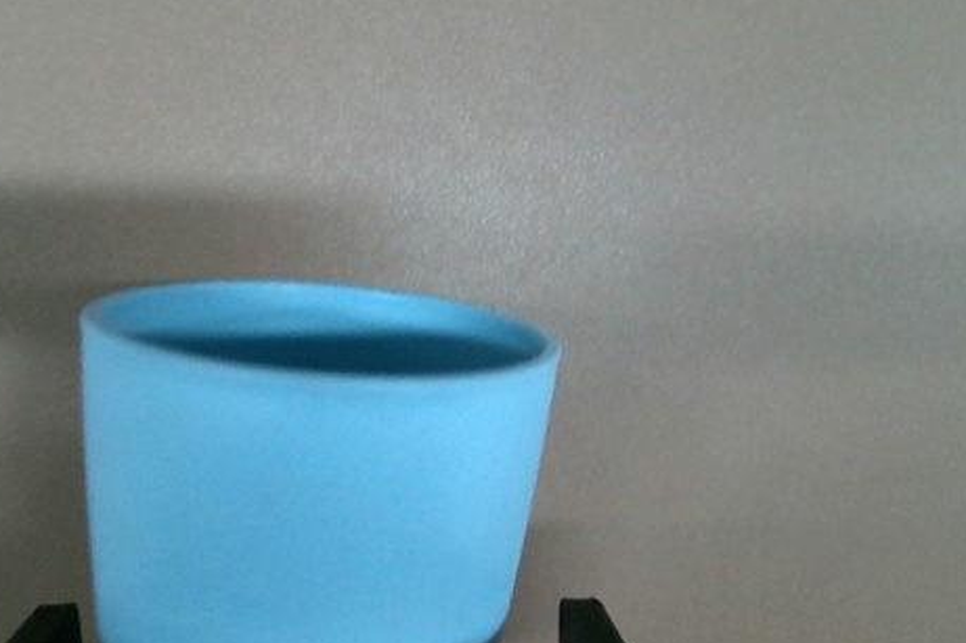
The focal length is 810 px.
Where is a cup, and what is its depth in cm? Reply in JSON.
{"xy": [313, 455], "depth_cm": 10.8}
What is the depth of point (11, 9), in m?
0.159
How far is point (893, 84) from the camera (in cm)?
18.2
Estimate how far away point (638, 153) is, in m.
0.176
